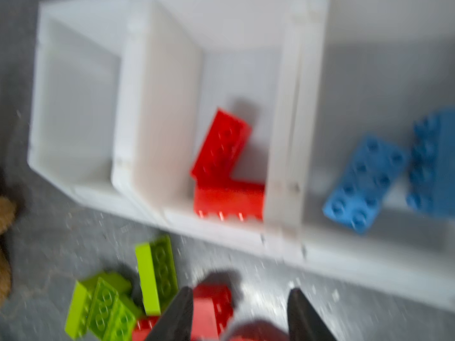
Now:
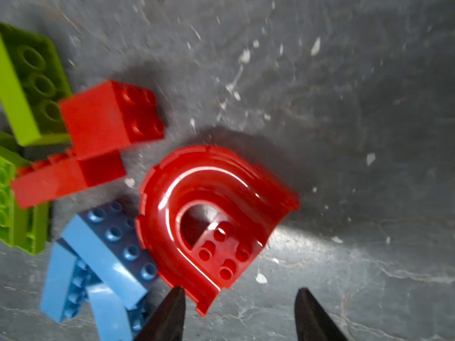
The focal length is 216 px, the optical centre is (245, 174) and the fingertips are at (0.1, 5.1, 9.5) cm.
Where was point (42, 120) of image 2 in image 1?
[160, 296]
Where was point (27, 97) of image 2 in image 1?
[156, 284]
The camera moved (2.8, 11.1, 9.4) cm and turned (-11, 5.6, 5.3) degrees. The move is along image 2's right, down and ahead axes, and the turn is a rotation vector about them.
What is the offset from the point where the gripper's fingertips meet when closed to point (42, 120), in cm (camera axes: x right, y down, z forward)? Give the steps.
Same point in image 1: (160, 296)
Lens distortion: small, but non-square pixels can throw off triangulation
Estimated depth: about 13.1 cm
Right of the camera: about -12.4 cm
Down from the camera: about -3.1 cm
Offset = (right, down, depth) - fingertips = (-12.4, -3.1, 13.1) - (0.1, 5.1, 9.5) = (-12.5, -8.2, 3.6) cm
Is that point where the fingertips would close? no
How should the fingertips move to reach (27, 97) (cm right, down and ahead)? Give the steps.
Same point in image 1: (156, 284)
Lens distortion: small, but non-square pixels can throw off triangulation
Estimated depth: about 12.8 cm
Right of the camera: about -12.9 cm
Down from the camera: about -4.3 cm
Offset = (right, down, depth) - fingertips = (-12.9, -4.3, 12.8) - (0.1, 5.1, 9.5) = (-13.0, -9.4, 3.3) cm
Is that point where the fingertips would close? no
